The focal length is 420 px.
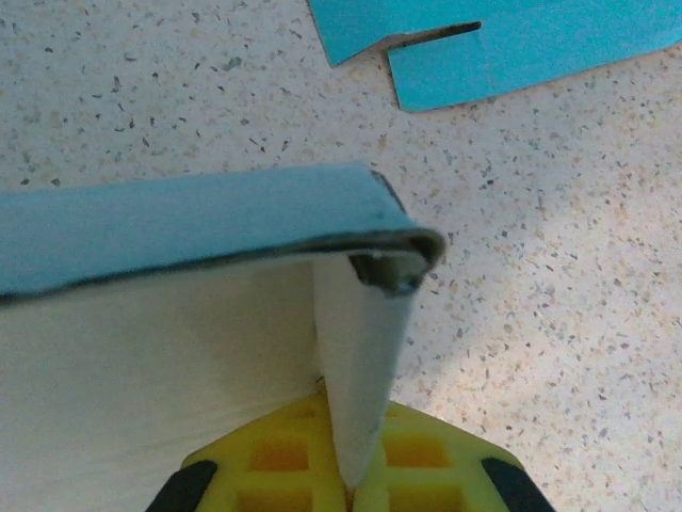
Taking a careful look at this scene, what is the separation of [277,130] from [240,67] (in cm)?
2.6

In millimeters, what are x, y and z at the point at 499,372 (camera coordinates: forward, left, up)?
(149, -56, -40)

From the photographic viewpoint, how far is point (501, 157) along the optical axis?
160 mm

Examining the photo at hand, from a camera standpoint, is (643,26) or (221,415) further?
(643,26)

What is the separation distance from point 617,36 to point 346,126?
0.396ft

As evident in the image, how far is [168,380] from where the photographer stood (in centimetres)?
12.3

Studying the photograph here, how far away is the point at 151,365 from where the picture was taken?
0.398 feet

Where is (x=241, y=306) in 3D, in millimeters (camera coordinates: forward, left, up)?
(125, 30, -14)

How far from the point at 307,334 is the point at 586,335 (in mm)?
108

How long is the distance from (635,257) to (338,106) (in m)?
0.133

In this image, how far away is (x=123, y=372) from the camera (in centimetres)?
12.0

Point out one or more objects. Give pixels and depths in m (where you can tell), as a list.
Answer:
- speckled tabletop (533, 268): 0.157 m
- box (193, 228)

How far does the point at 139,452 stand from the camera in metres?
0.123

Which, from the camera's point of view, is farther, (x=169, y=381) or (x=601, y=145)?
(x=601, y=145)

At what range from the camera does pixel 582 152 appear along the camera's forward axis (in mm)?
168

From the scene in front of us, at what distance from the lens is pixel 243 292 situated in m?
0.124

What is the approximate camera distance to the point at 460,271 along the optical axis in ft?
0.496

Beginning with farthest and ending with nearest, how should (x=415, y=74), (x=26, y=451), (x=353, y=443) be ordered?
(x=415, y=74) > (x=26, y=451) > (x=353, y=443)
